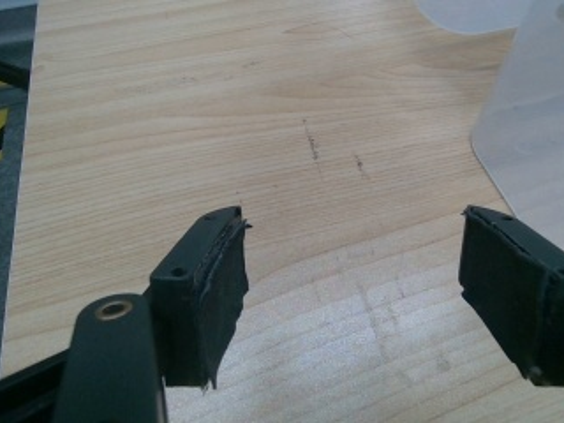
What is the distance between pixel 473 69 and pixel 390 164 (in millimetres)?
82

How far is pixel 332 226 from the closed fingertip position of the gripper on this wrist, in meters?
0.08

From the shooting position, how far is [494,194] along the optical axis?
17.9 cm

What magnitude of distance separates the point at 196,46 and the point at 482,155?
0.20 m

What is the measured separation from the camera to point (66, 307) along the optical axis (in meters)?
0.18

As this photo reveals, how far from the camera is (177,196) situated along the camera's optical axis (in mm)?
207

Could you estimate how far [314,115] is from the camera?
9.13 inches

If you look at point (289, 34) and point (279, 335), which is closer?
point (279, 335)

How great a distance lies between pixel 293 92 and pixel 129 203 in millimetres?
119

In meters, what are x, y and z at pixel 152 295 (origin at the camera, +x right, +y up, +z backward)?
(-0.024, -0.015, -0.072)

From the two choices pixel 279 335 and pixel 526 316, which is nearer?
pixel 526 316

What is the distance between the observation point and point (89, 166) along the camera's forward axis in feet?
0.71

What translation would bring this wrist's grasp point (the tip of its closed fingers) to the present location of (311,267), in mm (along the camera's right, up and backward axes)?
(-5, -19, -73)

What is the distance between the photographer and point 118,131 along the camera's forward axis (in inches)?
9.11

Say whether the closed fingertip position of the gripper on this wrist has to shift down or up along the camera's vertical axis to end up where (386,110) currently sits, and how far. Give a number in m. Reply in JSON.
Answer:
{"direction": "up", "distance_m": 0.066}

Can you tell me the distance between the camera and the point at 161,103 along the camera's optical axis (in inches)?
9.59

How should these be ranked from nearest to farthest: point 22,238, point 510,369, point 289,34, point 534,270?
point 534,270 → point 510,369 → point 22,238 → point 289,34

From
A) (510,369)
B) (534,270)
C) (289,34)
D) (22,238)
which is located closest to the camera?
(534,270)

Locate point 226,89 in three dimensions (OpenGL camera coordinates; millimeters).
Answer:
(-35, 79, -250)

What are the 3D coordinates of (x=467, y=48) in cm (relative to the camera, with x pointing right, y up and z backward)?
(11.4, 10.0, -22.4)

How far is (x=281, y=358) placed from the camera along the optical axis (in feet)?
0.55

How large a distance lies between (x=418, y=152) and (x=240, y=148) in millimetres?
100

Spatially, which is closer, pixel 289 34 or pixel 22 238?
pixel 22 238

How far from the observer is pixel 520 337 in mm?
73

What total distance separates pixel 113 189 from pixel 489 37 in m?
0.24

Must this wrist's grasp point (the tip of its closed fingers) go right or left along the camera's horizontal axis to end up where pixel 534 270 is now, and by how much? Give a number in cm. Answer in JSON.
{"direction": "right", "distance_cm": 2.9}

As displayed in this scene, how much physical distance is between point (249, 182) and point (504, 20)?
0.19m
